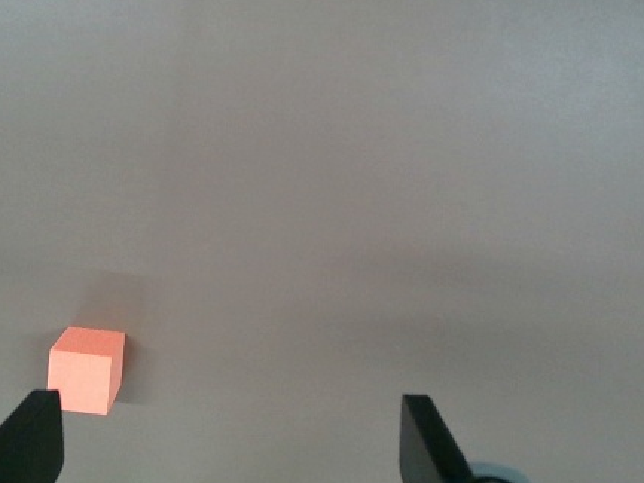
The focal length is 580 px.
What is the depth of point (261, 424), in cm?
63.8
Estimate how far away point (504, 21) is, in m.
0.57
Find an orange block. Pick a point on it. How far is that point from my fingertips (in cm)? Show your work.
Where the fingertips would meet: pixel (236, 404), depth ≈ 16.4 cm
Orange block: pixel (87, 355), depth ≈ 55.5 cm
Forward = object depth − fingertip depth = 55.5 − 16.4 = 39.1 cm
Right of the fingertips ≈ -17.1 cm
Down from the fingertips ≈ 9.6 cm
Total distance = √(forward² + right² + down²) = √(39.1² + (-17.1)² + 9.6²) = 43.7 cm
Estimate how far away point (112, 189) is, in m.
0.58
